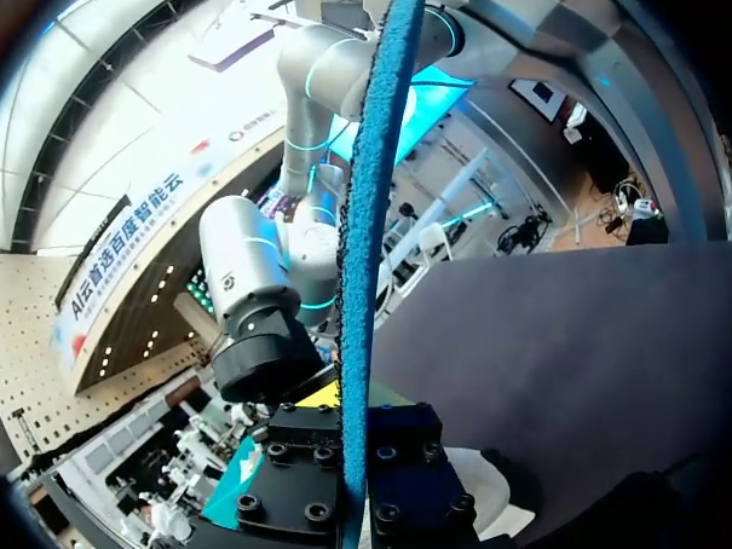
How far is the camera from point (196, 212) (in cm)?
516.1

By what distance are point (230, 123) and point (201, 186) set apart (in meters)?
1.746

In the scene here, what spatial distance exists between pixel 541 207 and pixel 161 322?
860.7 centimetres

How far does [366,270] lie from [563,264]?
0.415 m

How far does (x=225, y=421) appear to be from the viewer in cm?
452.2

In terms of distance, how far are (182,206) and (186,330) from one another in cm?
360.6

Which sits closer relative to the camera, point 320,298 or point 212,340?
point 320,298

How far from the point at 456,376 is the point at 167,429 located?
23.017 feet

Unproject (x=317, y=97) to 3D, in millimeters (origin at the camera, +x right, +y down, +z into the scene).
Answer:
(-67, -258, 302)

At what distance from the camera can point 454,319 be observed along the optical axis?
52.9cm

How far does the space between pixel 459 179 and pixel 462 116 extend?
0.923 meters

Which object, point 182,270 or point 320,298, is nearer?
point 320,298

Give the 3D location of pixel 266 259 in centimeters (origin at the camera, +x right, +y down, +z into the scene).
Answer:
(-10.3, -1.6, 25.3)

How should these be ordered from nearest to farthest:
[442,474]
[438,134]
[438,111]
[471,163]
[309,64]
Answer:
[442,474] → [309,64] → [438,111] → [471,163] → [438,134]

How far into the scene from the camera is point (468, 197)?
3.414m

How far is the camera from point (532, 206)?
1.885 meters

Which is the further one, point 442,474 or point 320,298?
point 320,298

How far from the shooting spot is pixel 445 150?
3385 millimetres

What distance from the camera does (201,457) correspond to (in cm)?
340.4

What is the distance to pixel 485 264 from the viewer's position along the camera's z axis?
58.8cm

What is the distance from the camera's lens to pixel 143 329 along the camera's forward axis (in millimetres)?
5008

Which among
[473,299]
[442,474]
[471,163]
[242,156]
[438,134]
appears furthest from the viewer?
[242,156]

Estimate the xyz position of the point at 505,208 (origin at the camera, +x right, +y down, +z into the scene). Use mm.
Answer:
(1700, -810, 2726)
